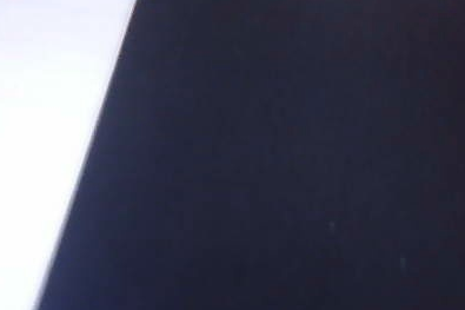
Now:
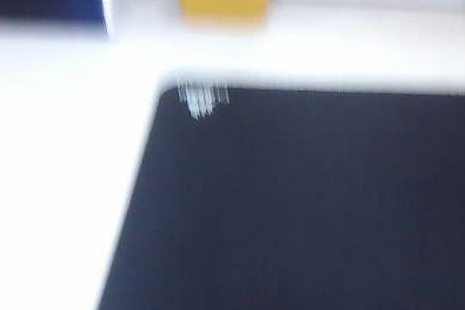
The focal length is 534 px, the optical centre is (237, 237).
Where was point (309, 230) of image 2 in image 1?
[324, 107]
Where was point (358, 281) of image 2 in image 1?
[379, 165]
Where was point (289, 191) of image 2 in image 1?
[302, 63]
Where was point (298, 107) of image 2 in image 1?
out of view
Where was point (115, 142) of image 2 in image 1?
out of view
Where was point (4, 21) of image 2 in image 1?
out of view
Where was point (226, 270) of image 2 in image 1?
[227, 148]
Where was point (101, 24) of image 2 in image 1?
out of view
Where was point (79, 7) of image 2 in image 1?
out of view
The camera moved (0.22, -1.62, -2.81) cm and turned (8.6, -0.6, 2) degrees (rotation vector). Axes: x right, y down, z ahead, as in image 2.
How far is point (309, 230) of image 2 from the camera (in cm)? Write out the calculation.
Match in image 1: (324, 107)
Lens distortion: small
Corrected for the turn = (324, 107) rotated by (-8.6, 0.6, -2) degrees = (324, 186)
Parallax in y = 186 - 230 = -44 px
Pixels from centre = 186 - 237 = -51 px
Depth = (focal length * move down - pixels from centre * move ahead) / parallax = (534 * (-1.62) - (-51) * (-2.81)) / (-44) = (-865.08 - 143.31) / (-44) = -1008.39 / (-44) = 22.9 cm
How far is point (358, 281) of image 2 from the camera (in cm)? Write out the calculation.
Match in image 1: (379, 165)
Lens distortion: small
Corrected for the turn = (379, 165) rotated by (-8.6, 0.6, -2) degrees = (382, 241)
Parallax in y = 241 - 281 = -40 px
Pixels from centre = 241 - 237 = 4 px
Depth = (focal length * move down - pixels from centre * move ahead) / parallax = (534 * (-1.62) - 4 * (-2.81)) / (-40) = (-865.08 - (-11.24)) / (-40) = -853.84 / (-40) = 21.3 cm
